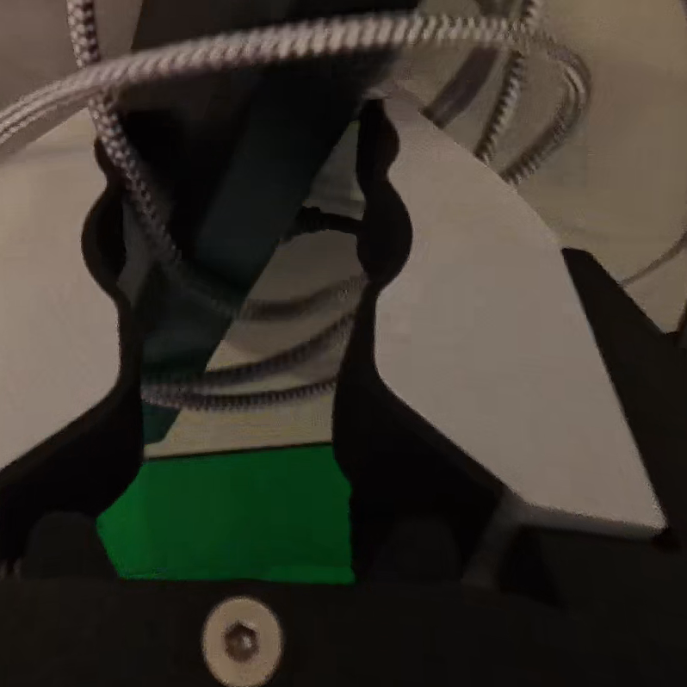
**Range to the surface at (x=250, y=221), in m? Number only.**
0.114

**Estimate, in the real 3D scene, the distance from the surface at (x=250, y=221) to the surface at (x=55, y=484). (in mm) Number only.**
56

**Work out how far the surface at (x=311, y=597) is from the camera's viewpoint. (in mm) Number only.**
59

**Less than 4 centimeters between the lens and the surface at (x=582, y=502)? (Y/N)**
N.

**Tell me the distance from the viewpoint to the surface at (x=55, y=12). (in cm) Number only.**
12.5

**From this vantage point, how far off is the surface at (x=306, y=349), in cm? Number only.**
19.6

